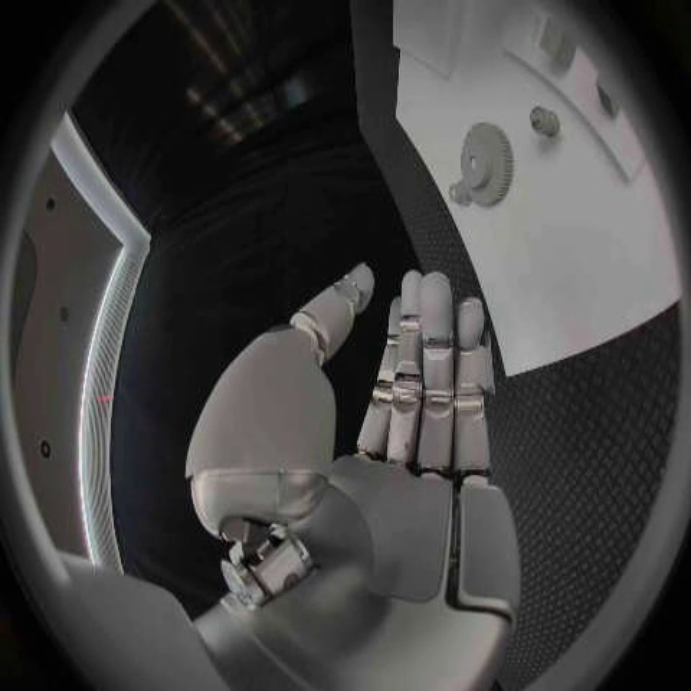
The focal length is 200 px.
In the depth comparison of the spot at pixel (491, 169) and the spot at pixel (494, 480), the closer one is the spot at pixel (491, 169).
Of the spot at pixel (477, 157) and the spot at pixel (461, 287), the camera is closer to the spot at pixel (477, 157).
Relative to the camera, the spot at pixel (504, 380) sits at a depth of 6.7 inches.
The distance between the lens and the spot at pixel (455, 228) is 8.3 inches.
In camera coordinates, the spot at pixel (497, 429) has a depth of 7.4 inches.
